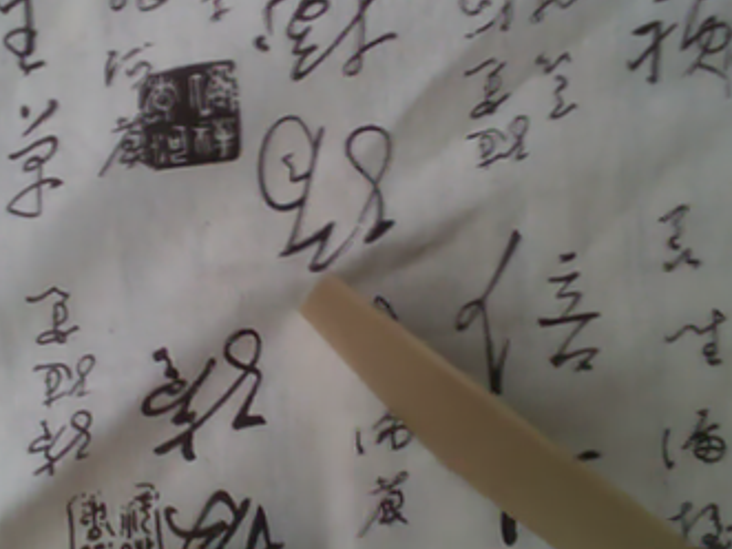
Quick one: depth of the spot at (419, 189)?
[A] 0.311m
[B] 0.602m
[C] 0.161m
[A]

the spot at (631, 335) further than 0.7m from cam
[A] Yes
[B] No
[B]

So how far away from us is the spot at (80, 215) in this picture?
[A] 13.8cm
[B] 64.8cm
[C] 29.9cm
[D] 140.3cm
[C]

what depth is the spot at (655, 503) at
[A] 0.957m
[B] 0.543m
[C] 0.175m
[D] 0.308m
[D]

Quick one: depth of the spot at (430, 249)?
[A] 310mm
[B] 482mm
[A]

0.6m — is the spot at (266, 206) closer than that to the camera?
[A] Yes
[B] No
[A]

